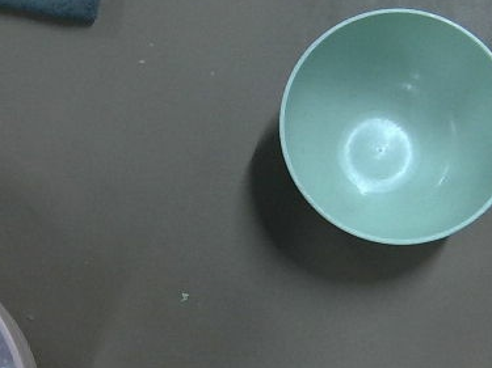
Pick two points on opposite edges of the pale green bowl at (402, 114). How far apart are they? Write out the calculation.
Actual size ≈ 13.3 cm
Opposite edges: (400, 9), (400, 244)
Size in the image = 244 − 9 = 235 px
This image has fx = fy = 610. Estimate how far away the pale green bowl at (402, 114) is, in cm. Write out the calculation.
Depth = focal length × actual size ÷ size in the image = 610 × 13.3 ÷ 235 = 34.5 cm
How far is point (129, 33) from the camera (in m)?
0.398
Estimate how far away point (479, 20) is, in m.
0.399
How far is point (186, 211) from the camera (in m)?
0.390
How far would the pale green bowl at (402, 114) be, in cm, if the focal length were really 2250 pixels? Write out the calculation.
Depth = focal length × actual size ÷ size in the image = 2250 × 13.3 ÷ 235 = 127.3 cm
